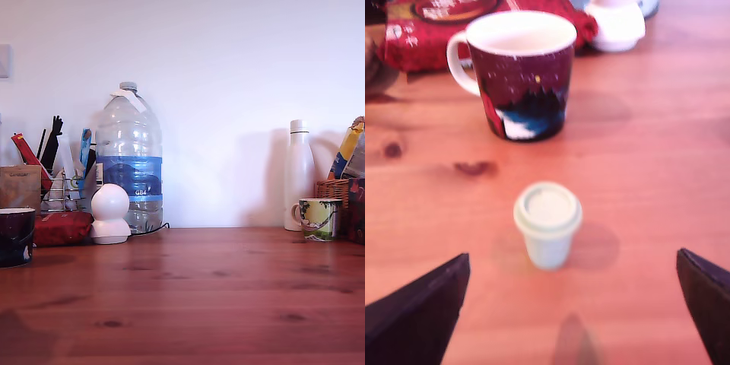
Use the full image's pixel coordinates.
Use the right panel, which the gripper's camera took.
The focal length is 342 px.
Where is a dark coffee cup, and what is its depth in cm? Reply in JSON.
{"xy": [520, 72], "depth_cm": 23.9}
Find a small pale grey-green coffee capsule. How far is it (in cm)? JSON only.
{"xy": [547, 223], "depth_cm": 17.5}
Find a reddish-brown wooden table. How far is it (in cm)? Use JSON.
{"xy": [677, 152], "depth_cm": 28.6}
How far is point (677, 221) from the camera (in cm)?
23.3
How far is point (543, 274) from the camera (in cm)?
20.2
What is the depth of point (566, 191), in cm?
19.0
